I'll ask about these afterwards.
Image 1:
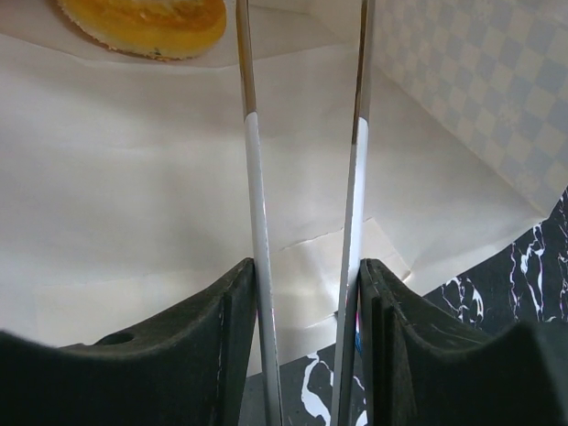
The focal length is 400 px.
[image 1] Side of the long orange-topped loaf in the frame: left.
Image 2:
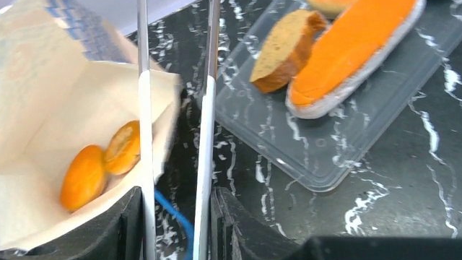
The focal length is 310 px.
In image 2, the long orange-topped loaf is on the right.
